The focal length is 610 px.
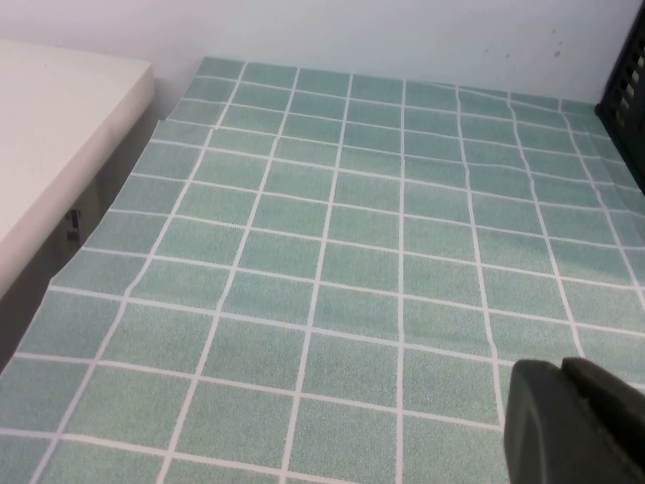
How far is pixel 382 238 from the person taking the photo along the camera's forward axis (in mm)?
380

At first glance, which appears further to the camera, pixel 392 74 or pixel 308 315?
pixel 392 74

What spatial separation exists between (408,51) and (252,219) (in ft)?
0.840

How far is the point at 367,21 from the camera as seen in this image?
1.746ft

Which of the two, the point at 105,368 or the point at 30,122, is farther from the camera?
the point at 30,122

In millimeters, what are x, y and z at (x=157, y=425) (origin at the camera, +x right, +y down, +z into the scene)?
(-71, 75, 261)

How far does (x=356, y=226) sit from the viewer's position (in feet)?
1.273

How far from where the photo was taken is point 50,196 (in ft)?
1.330

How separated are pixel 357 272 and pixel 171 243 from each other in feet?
0.357

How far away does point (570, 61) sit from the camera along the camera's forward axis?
538 millimetres

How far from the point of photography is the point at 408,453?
0.865 ft

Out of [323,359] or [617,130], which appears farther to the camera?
[617,130]

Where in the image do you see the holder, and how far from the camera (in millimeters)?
(627, 82), 508 millimeters

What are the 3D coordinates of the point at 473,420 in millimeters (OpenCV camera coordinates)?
(67, 79, 280)

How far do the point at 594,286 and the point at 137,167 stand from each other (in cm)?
30.0

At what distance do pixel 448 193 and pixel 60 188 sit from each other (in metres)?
0.265

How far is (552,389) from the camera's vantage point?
0.098 meters

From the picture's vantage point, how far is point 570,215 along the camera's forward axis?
1.383 ft
